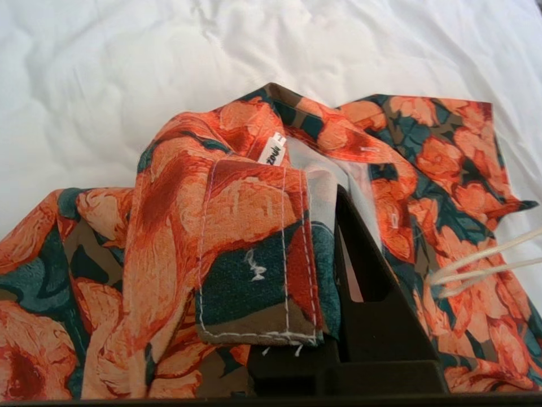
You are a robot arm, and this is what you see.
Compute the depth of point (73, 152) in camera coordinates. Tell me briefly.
34.2 centimetres from the camera.
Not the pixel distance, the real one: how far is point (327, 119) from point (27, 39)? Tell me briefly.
About 29.7 centimetres, straight-line.
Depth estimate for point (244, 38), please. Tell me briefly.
About 41.7 centimetres.
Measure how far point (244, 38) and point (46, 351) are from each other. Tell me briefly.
I'd say 35.5 centimetres.
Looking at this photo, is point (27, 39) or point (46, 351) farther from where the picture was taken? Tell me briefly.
Point (27, 39) is the more distant one.
